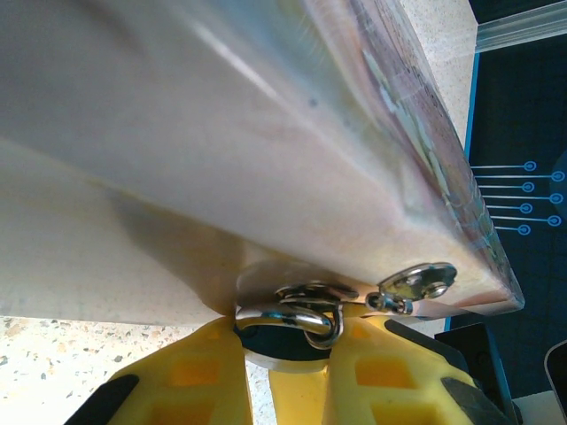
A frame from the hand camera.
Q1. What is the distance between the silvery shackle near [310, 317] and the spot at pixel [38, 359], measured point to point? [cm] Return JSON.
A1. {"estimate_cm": 13.2}

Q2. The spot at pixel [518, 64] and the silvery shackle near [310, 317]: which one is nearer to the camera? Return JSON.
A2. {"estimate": "silvery shackle near [310, 317]"}

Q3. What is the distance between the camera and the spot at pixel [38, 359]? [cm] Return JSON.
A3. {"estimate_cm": 14.1}

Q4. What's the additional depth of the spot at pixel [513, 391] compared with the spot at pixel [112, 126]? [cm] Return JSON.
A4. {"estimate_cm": 51.2}

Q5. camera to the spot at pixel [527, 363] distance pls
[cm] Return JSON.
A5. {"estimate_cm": 54.5}

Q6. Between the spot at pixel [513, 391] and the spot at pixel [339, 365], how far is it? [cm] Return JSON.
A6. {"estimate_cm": 65.6}

